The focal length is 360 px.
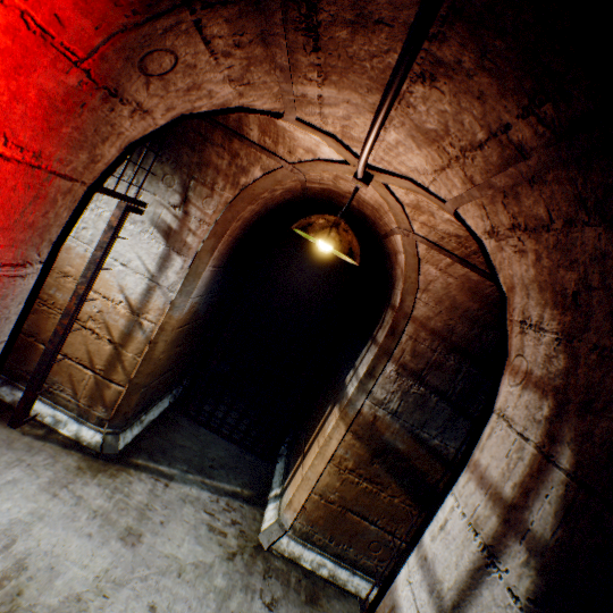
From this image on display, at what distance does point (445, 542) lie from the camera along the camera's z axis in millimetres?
1248

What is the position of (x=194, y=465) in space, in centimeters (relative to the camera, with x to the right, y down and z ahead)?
(-116, 164, 381)

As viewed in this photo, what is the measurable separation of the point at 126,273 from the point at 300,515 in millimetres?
2689

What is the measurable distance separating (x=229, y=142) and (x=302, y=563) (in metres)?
3.62

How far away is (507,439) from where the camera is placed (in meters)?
1.20

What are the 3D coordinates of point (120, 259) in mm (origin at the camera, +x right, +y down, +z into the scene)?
(-1627, -420, 3165)

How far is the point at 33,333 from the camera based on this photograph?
326 cm

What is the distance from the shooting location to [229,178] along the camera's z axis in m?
2.91

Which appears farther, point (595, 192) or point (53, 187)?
point (53, 187)

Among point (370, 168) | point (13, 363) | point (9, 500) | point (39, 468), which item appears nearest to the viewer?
point (370, 168)

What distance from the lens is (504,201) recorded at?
1245 millimetres

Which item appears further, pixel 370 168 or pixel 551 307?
pixel 370 168

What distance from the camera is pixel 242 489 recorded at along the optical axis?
386 centimetres

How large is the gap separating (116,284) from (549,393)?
3.22 meters

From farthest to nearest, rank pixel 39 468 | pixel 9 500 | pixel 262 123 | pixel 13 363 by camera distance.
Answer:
pixel 13 363
pixel 39 468
pixel 9 500
pixel 262 123

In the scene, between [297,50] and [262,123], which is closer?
[297,50]

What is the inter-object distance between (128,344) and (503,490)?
3054 millimetres

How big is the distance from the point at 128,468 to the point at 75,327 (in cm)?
136

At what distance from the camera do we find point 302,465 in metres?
3.67

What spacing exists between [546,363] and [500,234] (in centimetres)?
51

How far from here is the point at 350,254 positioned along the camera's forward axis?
208 centimetres

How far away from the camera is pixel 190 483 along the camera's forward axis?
11.7 ft

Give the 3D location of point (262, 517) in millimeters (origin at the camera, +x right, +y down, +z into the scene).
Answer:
(-434, 2071, 3653)
